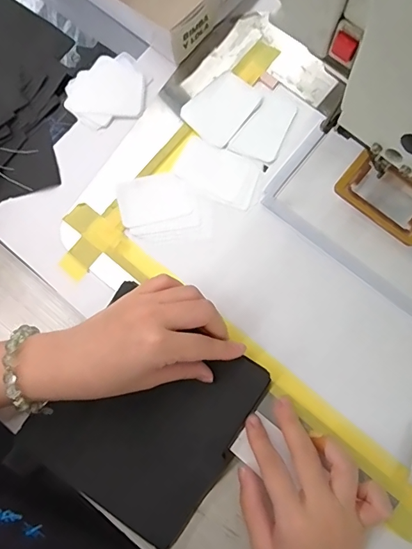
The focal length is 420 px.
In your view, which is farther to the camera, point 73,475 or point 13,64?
point 13,64

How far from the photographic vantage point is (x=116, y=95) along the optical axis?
1.301ft

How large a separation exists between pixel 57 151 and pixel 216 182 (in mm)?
146

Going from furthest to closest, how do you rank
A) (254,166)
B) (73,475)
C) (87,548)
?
(254,166), (73,475), (87,548)

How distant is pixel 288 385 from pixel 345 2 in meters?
0.26

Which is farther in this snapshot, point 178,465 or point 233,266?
point 233,266

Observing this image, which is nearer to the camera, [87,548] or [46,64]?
[87,548]

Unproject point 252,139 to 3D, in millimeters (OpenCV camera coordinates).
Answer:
(42, -119, 387)

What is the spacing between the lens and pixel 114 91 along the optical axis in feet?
1.31

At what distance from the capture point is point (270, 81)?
40.0 centimetres

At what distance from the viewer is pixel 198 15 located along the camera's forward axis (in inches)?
14.87

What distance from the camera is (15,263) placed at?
1.273 feet

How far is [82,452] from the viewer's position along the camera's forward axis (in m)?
0.33

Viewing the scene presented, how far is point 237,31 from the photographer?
0.41 meters

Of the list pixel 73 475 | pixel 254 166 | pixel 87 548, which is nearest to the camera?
pixel 87 548

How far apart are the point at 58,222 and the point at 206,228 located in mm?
129

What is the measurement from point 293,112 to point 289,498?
31.8 cm

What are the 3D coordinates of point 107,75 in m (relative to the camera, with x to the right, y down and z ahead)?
(-0.090, -0.182, 0.403)

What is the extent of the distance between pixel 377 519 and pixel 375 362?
117 mm

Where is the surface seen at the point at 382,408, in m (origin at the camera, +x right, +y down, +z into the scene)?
(0.143, 0.109, 0.335)

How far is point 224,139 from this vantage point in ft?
1.27

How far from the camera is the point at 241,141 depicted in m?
0.39

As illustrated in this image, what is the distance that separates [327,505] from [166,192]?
0.28 m
